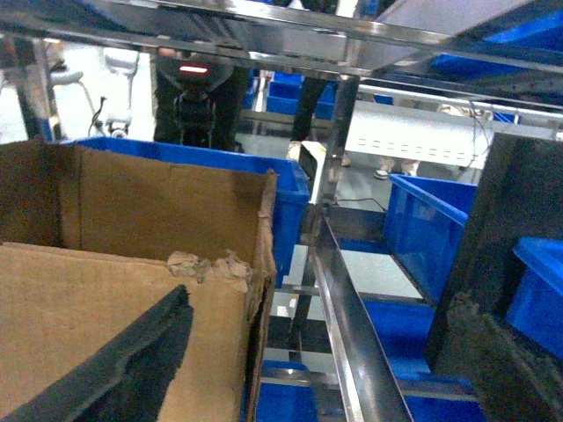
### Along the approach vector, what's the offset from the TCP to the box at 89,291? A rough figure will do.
8 cm

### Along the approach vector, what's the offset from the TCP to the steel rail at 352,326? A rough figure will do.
27 cm

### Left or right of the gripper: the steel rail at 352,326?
right

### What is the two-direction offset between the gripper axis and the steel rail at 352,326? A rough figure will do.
right: 7 cm, down: 30 cm

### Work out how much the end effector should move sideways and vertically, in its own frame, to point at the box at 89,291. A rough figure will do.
left: 13 cm, down: 7 cm

